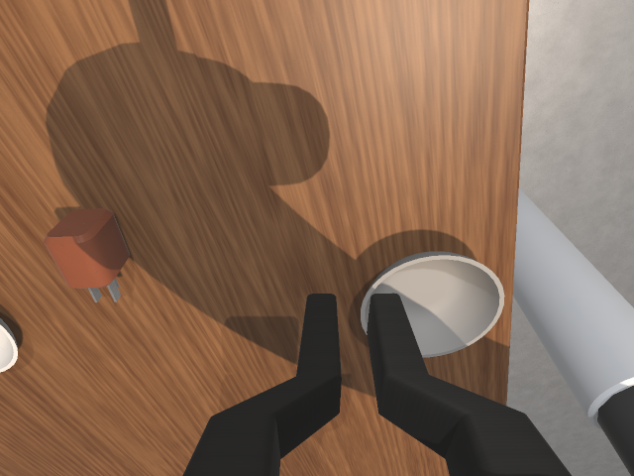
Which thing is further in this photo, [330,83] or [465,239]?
[465,239]

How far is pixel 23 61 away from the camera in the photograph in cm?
19.0

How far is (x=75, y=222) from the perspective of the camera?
8.72 inches

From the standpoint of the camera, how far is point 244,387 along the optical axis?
342 mm

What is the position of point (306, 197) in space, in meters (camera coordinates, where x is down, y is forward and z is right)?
(-0.025, 0.234, -0.006)

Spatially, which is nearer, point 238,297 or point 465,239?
point 465,239

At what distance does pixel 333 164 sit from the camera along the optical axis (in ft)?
0.73

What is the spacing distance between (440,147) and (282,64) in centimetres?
9.7

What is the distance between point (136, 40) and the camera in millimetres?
185

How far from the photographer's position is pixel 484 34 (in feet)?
0.60

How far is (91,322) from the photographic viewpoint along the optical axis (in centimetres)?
29.6

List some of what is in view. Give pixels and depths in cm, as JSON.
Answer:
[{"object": "bowl", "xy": [442, 298], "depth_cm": 27.6}, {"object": "plug", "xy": [88, 250], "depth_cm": 21.3}]

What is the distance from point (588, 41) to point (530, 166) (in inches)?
14.40

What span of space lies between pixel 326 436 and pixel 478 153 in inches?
12.41

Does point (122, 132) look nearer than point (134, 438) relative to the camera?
Yes

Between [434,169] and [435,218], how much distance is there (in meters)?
0.04

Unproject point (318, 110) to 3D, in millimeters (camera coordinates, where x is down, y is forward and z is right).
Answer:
(-68, 204, 1)

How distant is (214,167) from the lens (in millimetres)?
222
